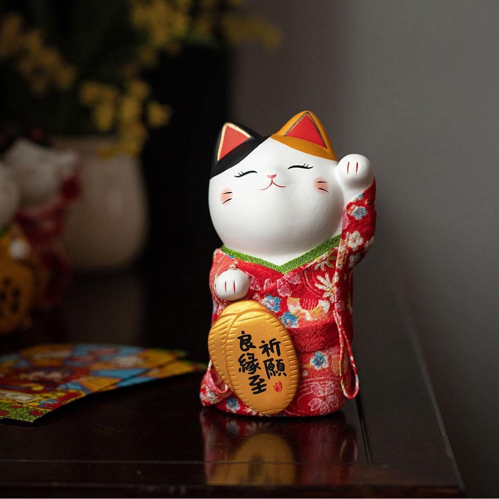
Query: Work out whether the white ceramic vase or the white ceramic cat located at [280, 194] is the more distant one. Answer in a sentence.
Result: Of the pair the white ceramic vase and the white ceramic cat located at [280, 194], the one farther out is the white ceramic vase.
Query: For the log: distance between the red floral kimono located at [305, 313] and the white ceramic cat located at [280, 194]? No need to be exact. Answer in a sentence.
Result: From the red floral kimono located at [305, 313] to the white ceramic cat located at [280, 194] it is 6 centimetres.
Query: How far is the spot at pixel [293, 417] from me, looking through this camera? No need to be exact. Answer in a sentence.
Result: As far as I can tell, the spot at pixel [293, 417] is 54 centimetres from the camera.
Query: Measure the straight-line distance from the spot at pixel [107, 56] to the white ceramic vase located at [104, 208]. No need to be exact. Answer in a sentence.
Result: The distance separating the spot at pixel [107, 56] and the white ceramic vase located at [104, 208] is roughly 14 centimetres.
